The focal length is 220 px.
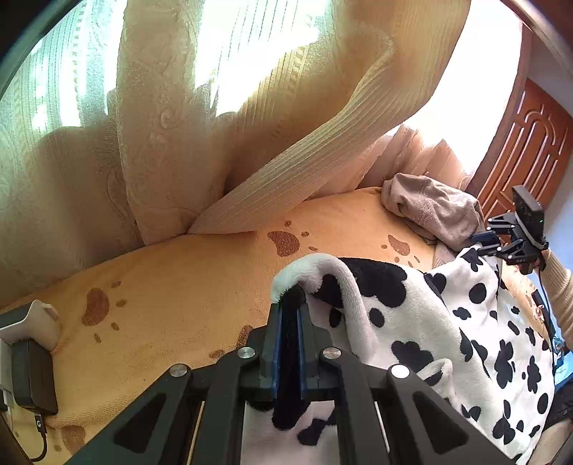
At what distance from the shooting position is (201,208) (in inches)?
8.97

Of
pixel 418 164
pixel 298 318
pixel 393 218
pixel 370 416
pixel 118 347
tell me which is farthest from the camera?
pixel 418 164

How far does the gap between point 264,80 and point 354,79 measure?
78mm

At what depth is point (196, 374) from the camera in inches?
2.83

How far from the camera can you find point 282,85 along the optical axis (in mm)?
150

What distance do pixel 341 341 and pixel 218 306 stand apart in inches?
4.55

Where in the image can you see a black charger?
(32,375)

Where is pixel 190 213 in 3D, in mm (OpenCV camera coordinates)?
(-108, -43, 224)

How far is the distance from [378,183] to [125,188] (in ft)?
1.486

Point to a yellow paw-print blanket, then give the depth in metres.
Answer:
[172,286], 0.196 metres

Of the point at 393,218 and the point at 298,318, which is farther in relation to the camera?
the point at 393,218

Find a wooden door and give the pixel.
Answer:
[530, 150]

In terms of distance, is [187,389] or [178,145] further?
[178,145]

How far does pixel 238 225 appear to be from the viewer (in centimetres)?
23.9

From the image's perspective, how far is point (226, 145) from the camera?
7.28 inches

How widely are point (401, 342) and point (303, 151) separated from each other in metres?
0.181

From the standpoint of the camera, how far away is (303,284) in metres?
0.124

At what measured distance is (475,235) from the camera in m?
0.301

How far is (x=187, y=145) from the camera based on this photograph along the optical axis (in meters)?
0.156

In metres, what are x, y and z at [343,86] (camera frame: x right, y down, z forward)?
(0.049, -0.148, 0.152)
